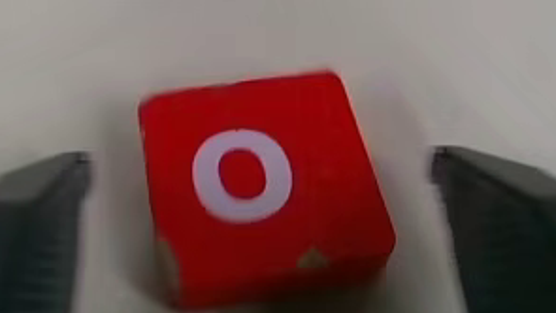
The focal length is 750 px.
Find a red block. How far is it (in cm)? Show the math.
Position in the image: (262, 187)
Edges: (151, 206), (372, 169)
Size in pixels = sqrt((372 - 151)**2 + (206 - 169)**2) = 224 px
True size ~ 3.1 cm
Depth = focal length * true size / size in pixels = 750 * 3.1 / 224 = 10.4 cm
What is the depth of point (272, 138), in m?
0.11
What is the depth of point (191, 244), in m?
0.10
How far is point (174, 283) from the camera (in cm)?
10.1
